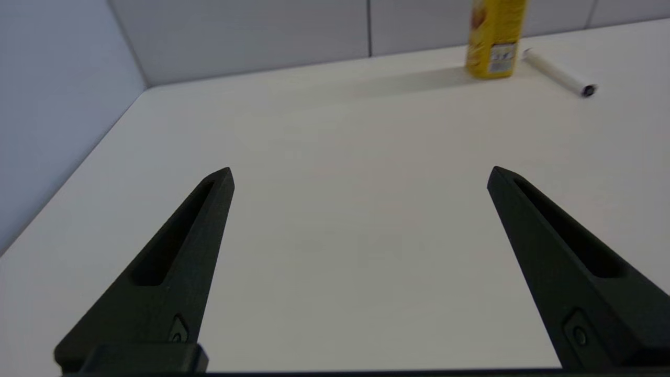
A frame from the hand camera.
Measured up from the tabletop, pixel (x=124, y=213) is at 0.0 centimeters.
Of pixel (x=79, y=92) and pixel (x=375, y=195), pixel (x=375, y=195) is lower.
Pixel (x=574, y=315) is 13.0 centimeters above the tabletop.
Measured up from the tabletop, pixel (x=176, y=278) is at 14.7 centimeters.
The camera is 20.5 centimeters above the tabletop.
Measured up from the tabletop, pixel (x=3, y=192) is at 3.6 centimeters.
